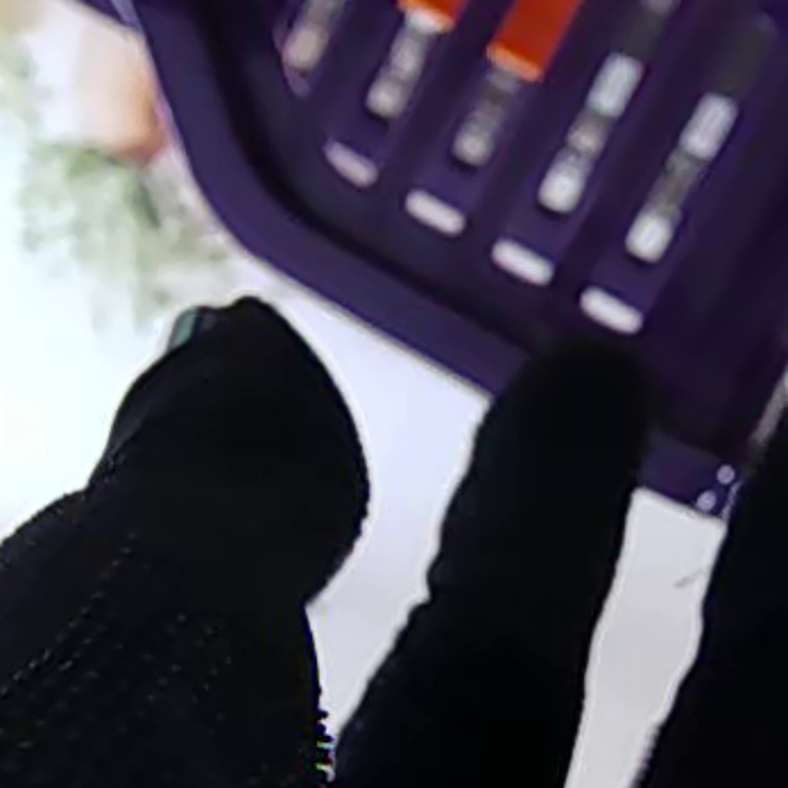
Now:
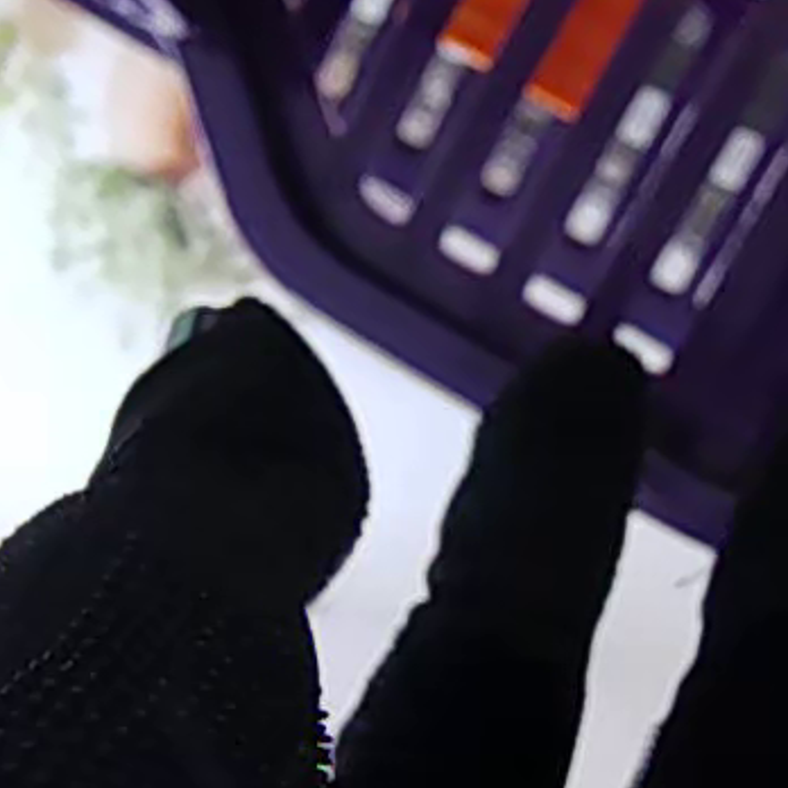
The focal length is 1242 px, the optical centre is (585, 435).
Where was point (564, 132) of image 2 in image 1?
[529, 93]
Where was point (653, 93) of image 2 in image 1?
[623, 62]
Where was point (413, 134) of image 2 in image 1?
[382, 105]
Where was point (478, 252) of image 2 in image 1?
[444, 214]
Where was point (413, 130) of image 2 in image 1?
[382, 101]
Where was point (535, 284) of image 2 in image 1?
[503, 246]
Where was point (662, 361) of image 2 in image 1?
[632, 323]
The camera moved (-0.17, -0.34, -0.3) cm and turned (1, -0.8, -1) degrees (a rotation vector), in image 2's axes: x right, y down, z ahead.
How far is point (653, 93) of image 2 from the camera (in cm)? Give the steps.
Same point in image 1: (623, 62)
Lens distortion: small
Without the rotation = (623, 62) rotated by (-1, 0.8, 1) degrees = (646, 86)
Disparity in x = 646 - 653 = -7 px, too small to triangulate
Depth: about 24.7 cm
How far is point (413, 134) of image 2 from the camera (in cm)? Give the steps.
Same point in image 1: (382, 105)
Lens distortion: small
Without the rotation = (382, 105) rotated by (-1, 0.8, 1) degrees = (406, 125)
Disparity in y = 125 - 134 = -9 px, too small to triangulate
Depth: about 25.2 cm
